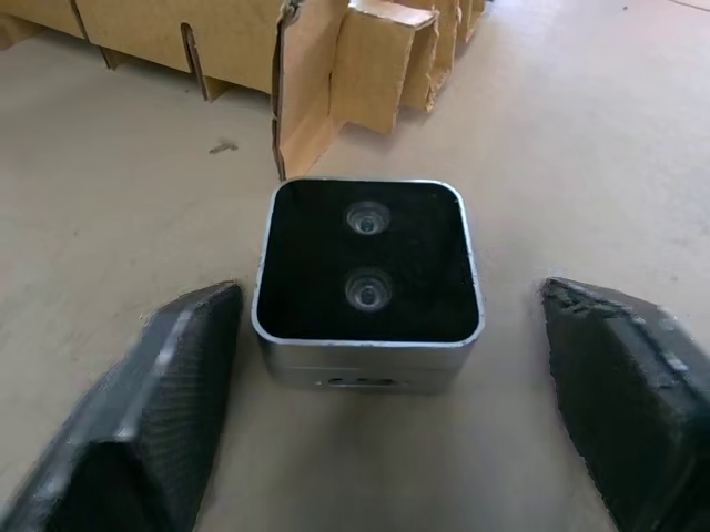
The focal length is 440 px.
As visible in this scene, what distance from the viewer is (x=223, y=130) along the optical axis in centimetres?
13.7

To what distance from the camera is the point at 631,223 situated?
4.74 inches

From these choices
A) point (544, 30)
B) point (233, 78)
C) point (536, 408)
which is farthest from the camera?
point (544, 30)

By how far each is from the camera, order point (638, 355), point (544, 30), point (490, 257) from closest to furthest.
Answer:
point (638, 355) < point (490, 257) < point (544, 30)

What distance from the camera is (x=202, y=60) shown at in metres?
0.136

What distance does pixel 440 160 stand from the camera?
133mm

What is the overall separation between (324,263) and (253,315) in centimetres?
1.9

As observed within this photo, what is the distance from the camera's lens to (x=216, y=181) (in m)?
0.123

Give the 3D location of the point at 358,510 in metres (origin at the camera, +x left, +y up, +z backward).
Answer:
(-0.002, -0.043, -0.076)

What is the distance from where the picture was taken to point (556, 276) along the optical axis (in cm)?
10.8

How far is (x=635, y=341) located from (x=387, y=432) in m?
0.045

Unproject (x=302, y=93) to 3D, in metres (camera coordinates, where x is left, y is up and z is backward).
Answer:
(0.012, 0.042, -0.109)

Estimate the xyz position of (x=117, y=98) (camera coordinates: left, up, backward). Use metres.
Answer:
(0.077, 0.055, -0.144)

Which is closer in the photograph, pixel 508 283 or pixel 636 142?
pixel 508 283

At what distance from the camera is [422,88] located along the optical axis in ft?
0.412

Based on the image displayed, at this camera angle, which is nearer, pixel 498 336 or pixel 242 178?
pixel 498 336

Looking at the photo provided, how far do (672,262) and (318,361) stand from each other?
0.098 meters

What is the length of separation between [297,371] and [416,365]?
22 mm

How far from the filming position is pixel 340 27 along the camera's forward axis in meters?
0.112

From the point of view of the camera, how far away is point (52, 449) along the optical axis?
57 mm

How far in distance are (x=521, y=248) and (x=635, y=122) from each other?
8.1cm

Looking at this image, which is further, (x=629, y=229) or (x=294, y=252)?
(x=629, y=229)

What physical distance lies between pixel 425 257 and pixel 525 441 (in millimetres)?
40
